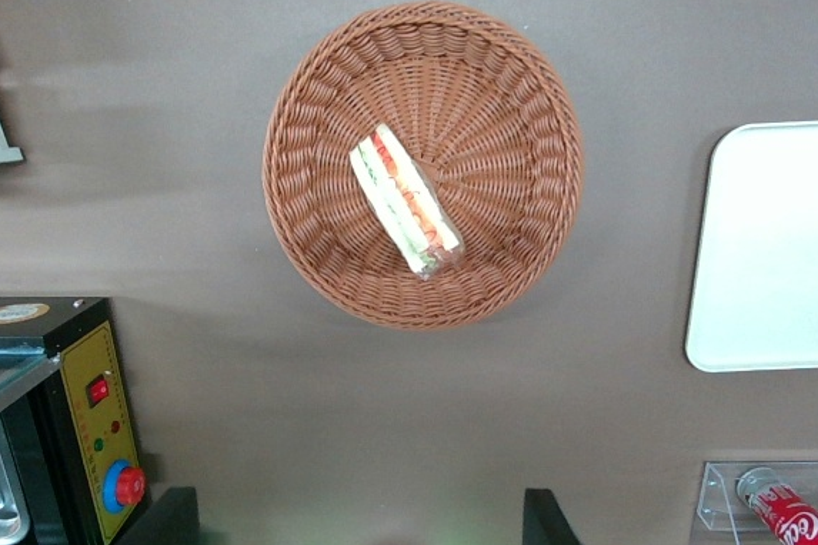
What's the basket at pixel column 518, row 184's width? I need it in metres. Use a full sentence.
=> To fit around the basket at pixel column 518, row 184, the fingers should spread 0.291 metres.
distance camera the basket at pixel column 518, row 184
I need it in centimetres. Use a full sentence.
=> From the lens, the basket at pixel column 518, row 184 is about 55.0 centimetres away.
